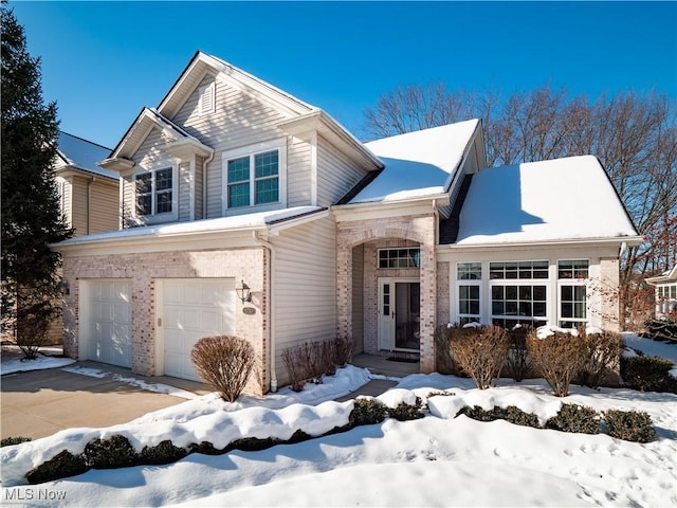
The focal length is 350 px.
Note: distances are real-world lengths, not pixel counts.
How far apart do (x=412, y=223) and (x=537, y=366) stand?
4224 millimetres

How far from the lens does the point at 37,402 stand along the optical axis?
6762 mm

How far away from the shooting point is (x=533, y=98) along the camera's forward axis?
21.6 metres

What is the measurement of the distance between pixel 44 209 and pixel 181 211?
4.31 metres

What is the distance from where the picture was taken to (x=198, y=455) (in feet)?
14.0

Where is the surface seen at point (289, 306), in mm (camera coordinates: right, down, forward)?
(-1111, 1182, 7805)

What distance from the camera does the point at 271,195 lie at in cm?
981

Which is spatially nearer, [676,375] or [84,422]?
[84,422]

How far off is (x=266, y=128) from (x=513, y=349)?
28.6ft

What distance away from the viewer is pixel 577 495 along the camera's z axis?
3.87m

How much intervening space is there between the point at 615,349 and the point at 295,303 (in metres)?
6.87

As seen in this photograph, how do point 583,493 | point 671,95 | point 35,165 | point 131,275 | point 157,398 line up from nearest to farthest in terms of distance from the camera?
point 583,493
point 157,398
point 131,275
point 35,165
point 671,95

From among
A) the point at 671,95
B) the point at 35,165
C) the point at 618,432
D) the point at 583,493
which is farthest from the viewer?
the point at 671,95

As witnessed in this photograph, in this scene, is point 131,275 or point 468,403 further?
point 131,275

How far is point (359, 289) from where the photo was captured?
36.7 feet

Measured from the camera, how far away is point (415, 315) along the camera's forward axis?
475 inches

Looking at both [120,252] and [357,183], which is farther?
[357,183]

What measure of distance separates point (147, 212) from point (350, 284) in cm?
755

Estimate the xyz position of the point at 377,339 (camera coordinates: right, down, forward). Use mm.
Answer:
(1241, 2737, 11109)

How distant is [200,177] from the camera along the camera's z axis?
10.9m

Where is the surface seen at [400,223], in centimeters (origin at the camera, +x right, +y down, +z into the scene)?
(162, -79, 905)

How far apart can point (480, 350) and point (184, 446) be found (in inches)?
227

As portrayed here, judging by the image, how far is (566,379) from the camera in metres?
6.88
